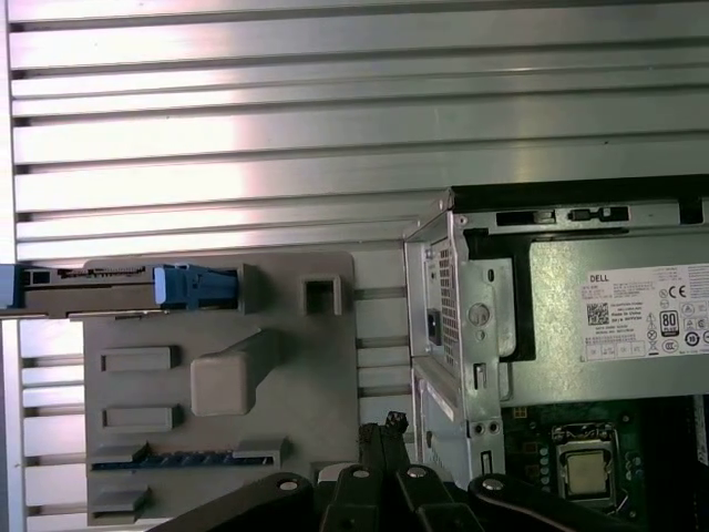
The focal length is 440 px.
Which one's nearer, the disk at (112, 286) or the surface at (195, 187)?

disk at (112, 286)

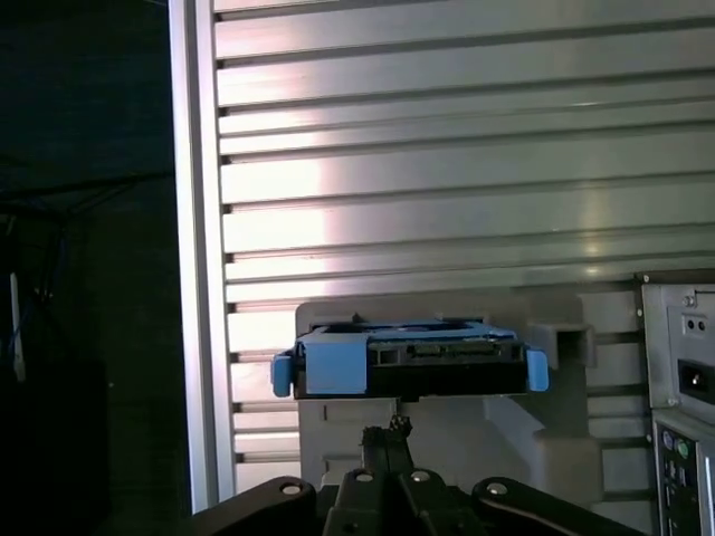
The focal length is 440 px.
Which one's nearer, the disk at (409, 359) or the surface at (664, 103)?

disk at (409, 359)

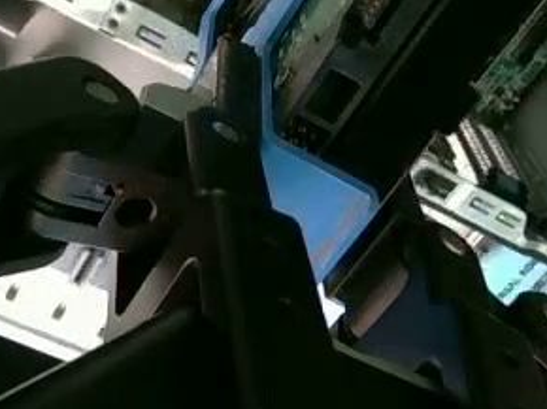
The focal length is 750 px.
Which one's nearer, the surface at (102, 46) or the surface at (82, 127)?

surface at (82, 127)

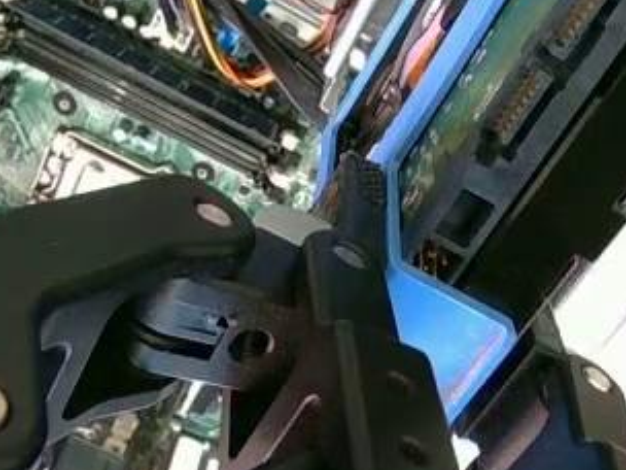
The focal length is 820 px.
Which one's nearer, the surface at (54, 326) or the surface at (147, 423)?

surface at (54, 326)

